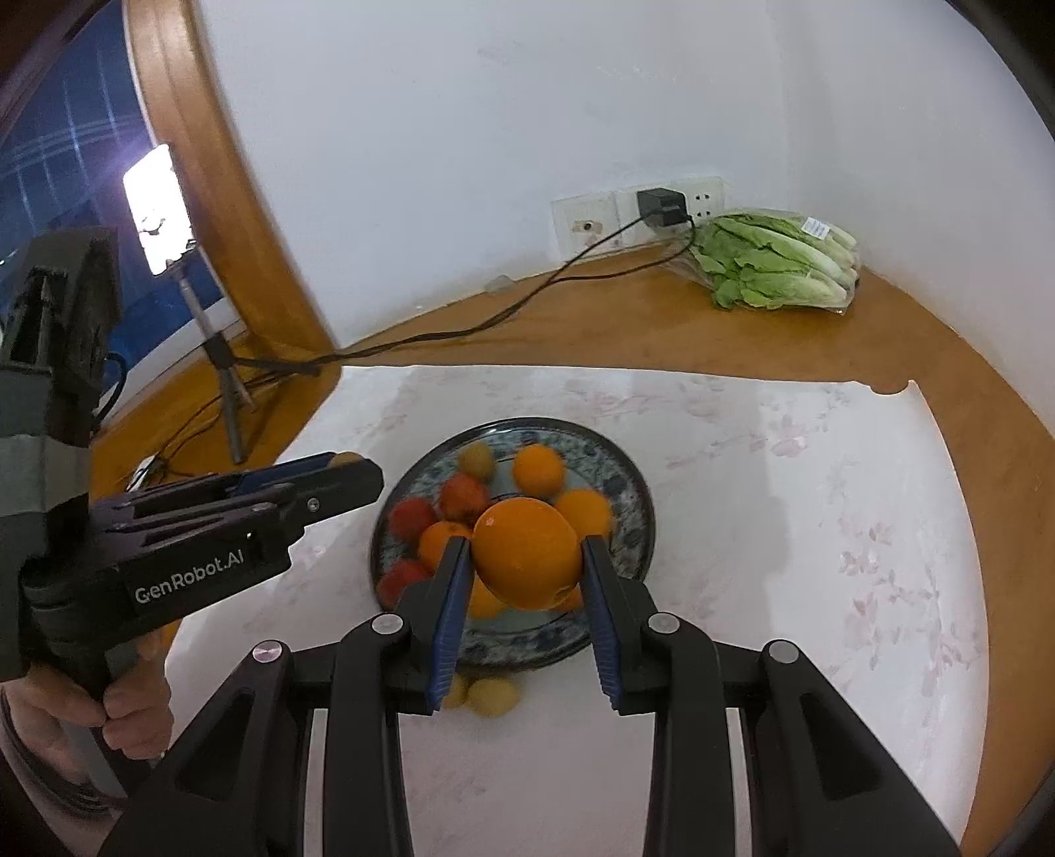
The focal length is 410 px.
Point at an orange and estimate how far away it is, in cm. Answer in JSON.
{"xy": [525, 548], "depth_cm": 10.6}
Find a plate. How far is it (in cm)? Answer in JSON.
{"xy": [514, 641], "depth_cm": 19.7}
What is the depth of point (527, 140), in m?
0.393
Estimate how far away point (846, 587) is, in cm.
16.6
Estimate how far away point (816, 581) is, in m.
0.176
